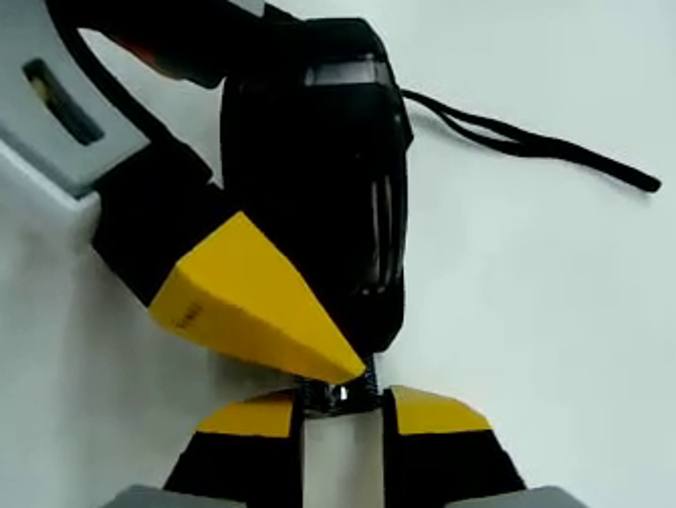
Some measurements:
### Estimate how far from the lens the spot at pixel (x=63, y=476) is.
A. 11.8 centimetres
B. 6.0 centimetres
A. 11.8 centimetres

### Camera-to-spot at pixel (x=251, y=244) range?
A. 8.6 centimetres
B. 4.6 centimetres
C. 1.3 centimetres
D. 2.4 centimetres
A. 8.6 centimetres

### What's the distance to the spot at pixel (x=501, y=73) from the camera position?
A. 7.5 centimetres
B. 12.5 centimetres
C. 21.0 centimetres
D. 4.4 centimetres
C. 21.0 centimetres

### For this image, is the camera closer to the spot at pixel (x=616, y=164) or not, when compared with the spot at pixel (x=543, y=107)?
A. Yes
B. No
A. Yes

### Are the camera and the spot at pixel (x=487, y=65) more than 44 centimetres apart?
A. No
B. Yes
A. No

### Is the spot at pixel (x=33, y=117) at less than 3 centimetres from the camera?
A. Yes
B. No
B. No

